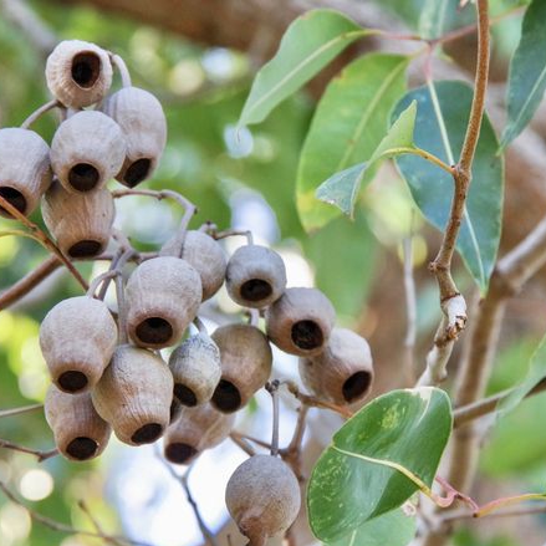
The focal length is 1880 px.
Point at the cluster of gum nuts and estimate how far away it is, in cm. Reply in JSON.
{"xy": [161, 301], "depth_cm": 58.4}
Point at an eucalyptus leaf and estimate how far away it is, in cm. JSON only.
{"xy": [438, 183], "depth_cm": 70.2}
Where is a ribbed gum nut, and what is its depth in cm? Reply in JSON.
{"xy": [134, 396], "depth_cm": 57.4}
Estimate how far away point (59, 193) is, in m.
0.61
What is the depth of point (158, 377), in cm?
57.8
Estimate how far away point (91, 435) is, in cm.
59.4
